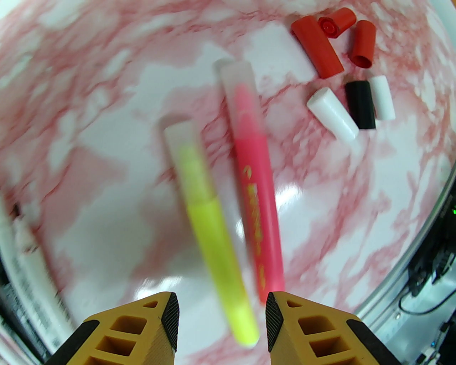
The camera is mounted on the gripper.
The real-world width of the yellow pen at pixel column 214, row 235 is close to 0.016 metres.
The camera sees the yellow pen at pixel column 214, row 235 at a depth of 0.107 metres.
